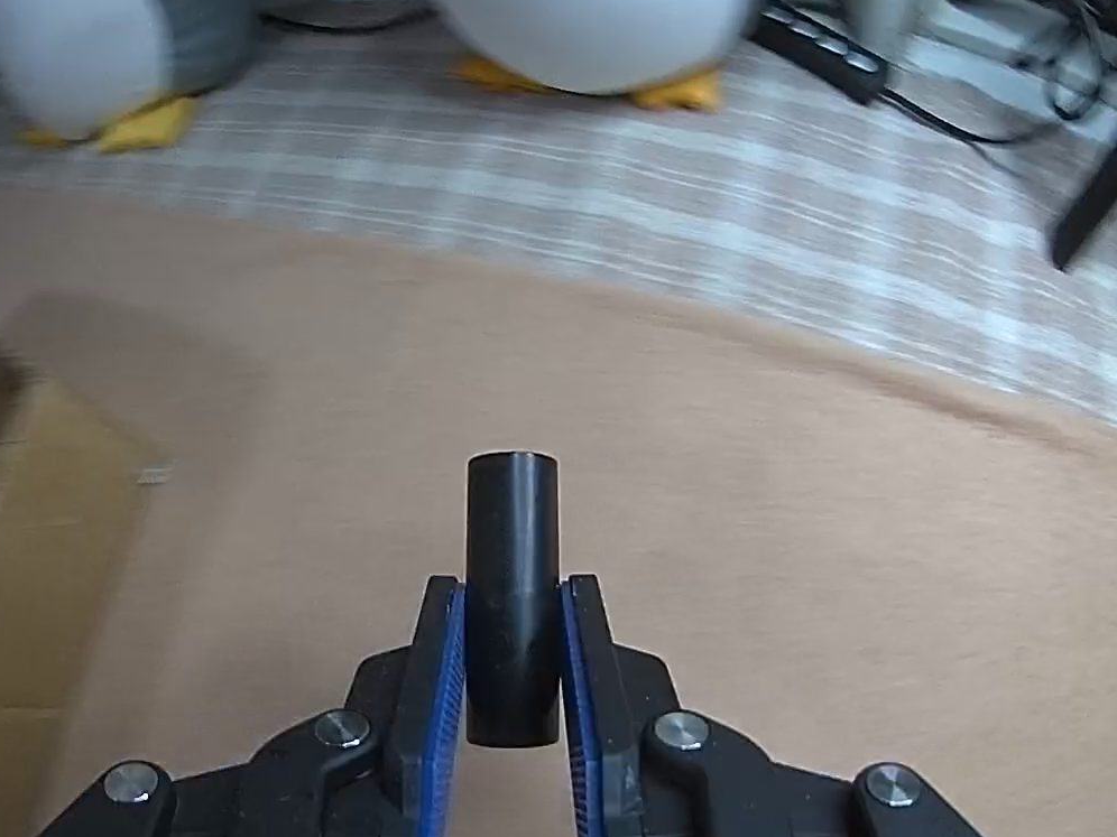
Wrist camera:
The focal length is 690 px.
Measured from the camera, the closer of the plaid cloth and the black cylinder is the black cylinder.
Along the camera's viewing axis, the box is eighteen centimetres out.
Taking its longest dimension, the black cylinder measures about five centimetres.
